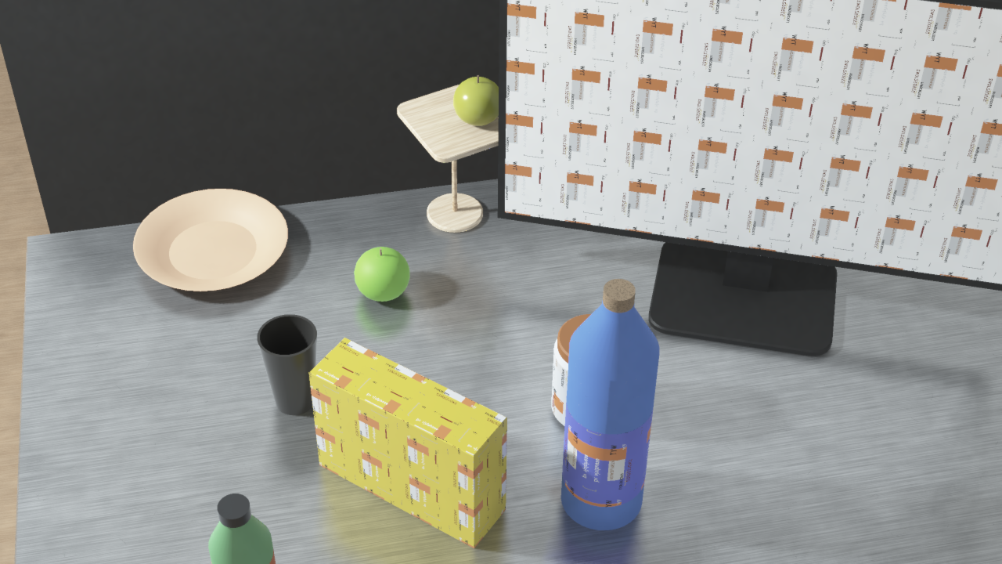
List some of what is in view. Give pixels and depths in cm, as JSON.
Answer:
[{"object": "box", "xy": [410, 441], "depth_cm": 152.5}, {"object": "cup", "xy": [289, 360], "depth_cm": 163.8}]

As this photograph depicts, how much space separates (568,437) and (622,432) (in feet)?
0.225

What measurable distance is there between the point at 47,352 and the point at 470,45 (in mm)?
738

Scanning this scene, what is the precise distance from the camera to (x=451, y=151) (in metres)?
1.815

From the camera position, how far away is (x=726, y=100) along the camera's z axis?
1660mm

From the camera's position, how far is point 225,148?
217.4cm

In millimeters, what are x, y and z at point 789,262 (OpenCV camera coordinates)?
(361, -24, 1890)

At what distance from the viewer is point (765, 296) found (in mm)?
1845

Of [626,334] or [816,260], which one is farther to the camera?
[816,260]

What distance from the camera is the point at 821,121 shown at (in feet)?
5.420

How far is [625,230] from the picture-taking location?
71.62 inches

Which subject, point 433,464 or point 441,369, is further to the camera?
point 441,369

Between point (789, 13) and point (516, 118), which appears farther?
point (516, 118)

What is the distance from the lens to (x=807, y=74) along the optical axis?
5.298 ft

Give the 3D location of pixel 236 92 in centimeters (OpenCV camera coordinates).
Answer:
(-37.1, -26.6, 211.2)

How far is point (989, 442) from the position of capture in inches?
66.58

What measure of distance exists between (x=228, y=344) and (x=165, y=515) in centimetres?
25.7

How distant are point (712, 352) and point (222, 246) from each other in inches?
24.78
